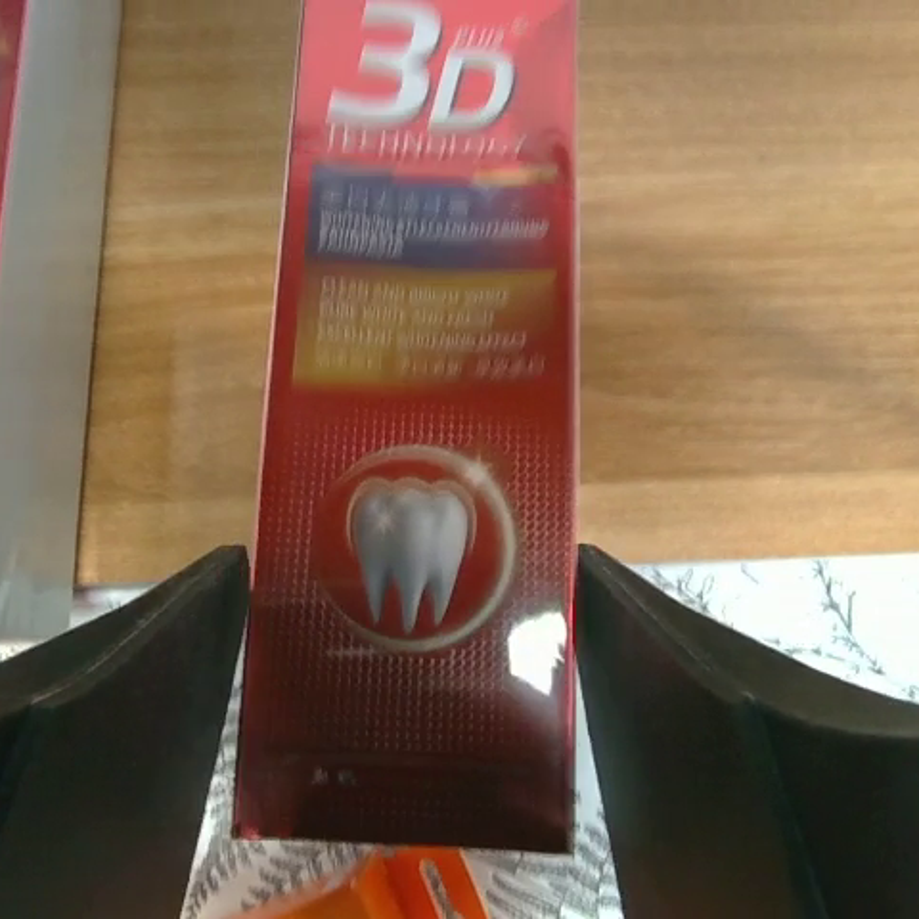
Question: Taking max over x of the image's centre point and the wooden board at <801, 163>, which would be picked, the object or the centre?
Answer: The object

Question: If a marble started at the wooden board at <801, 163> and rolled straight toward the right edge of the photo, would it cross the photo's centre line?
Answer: No

